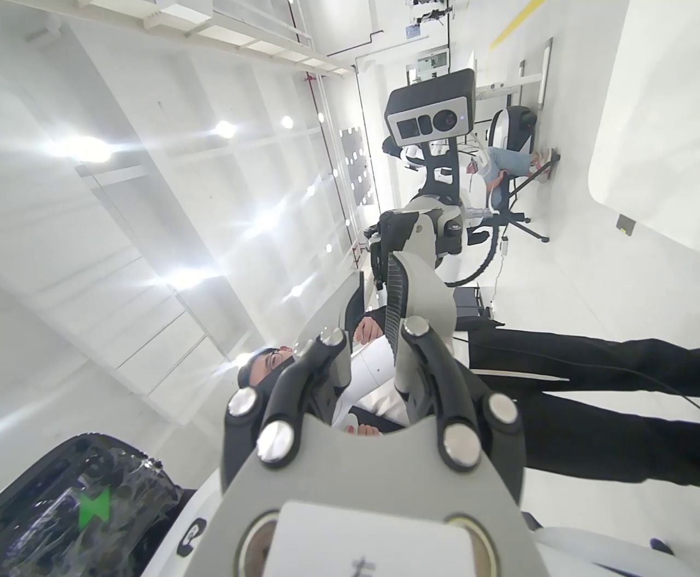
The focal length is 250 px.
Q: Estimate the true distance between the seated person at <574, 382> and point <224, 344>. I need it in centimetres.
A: Around 583 centimeters.
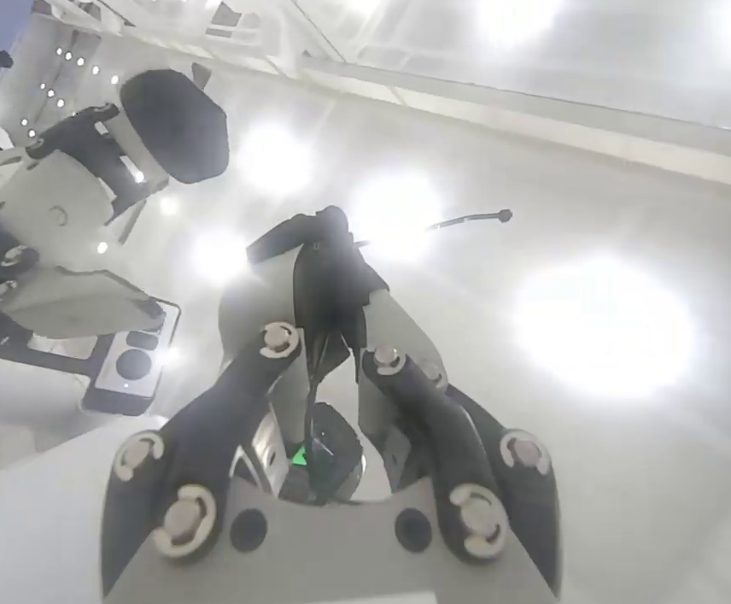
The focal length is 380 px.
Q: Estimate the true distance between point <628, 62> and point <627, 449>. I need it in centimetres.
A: Around 374 centimeters.
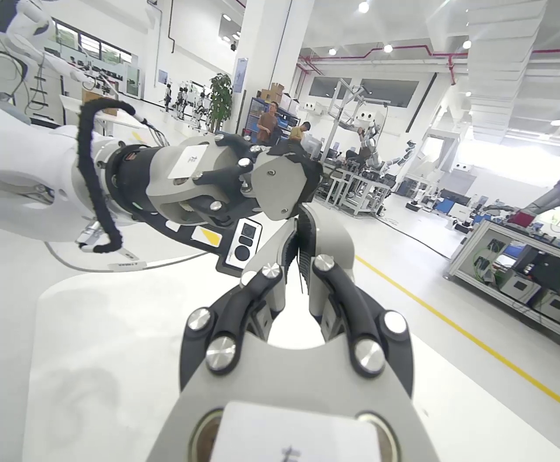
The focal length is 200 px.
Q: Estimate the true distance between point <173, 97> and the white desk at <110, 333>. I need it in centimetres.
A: Around 803 centimeters.
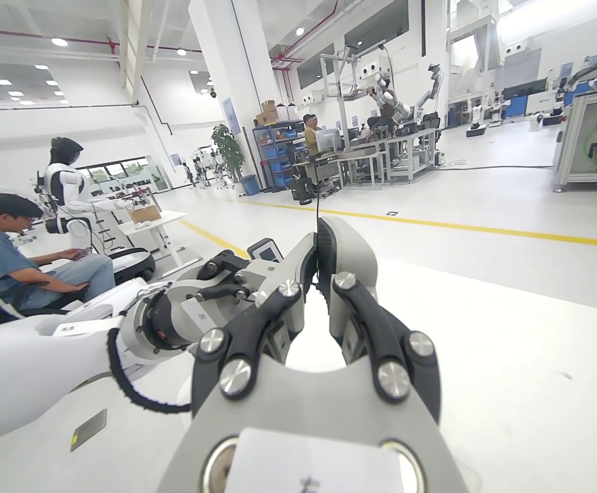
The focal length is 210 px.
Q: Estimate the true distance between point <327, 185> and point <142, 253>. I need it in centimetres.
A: Around 336 centimeters.
